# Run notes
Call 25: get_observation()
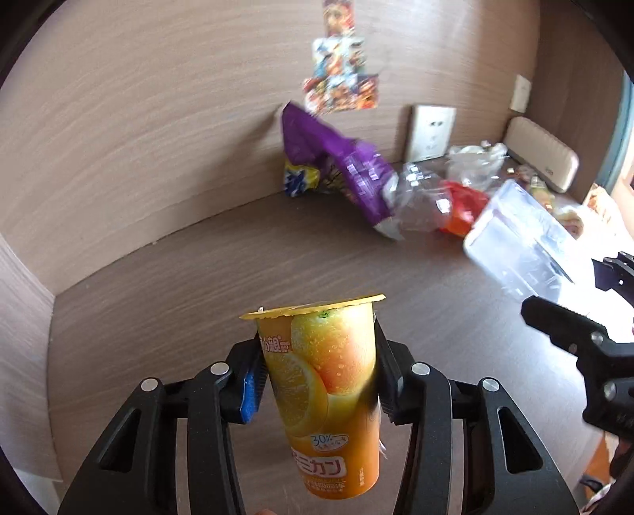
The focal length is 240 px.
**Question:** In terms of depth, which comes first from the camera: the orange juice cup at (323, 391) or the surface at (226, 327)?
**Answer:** The orange juice cup at (323, 391) is the nearer one.

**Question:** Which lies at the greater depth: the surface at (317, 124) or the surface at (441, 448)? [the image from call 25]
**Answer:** The surface at (317, 124) is further.

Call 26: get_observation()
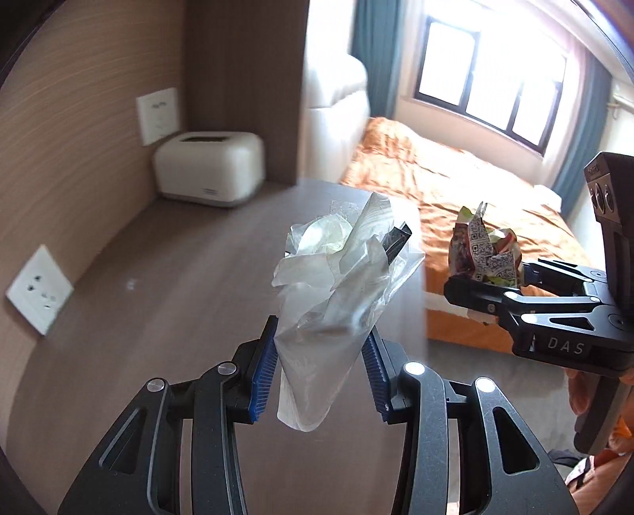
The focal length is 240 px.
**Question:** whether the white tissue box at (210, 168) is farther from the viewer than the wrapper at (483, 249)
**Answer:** yes

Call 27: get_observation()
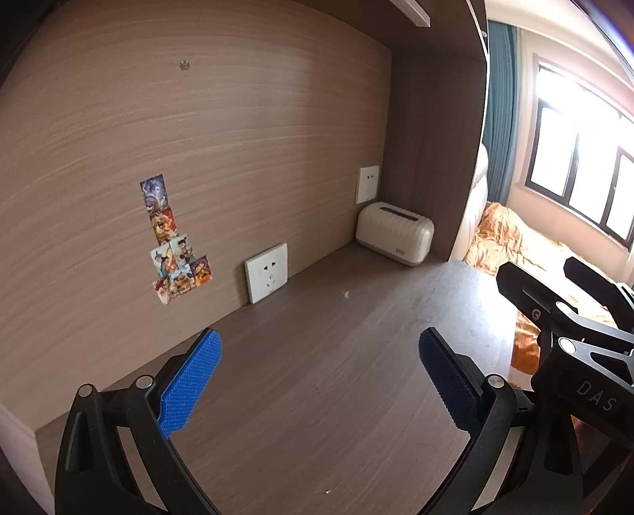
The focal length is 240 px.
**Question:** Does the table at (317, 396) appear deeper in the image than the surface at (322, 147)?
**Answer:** no

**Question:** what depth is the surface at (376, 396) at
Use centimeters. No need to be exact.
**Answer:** The camera is 28 cm from the surface at (376, 396).

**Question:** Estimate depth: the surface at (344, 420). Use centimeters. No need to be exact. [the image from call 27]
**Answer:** Looks like 25 cm.

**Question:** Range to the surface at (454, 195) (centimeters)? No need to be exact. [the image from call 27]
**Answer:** About 48 cm from the camera.

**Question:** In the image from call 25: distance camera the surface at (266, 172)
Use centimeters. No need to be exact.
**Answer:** Roughly 23 cm.

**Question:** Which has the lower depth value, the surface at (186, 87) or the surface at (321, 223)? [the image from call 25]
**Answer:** the surface at (186, 87)

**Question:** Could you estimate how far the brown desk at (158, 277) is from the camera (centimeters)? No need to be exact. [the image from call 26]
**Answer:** Roughly 24 cm from the viewpoint.

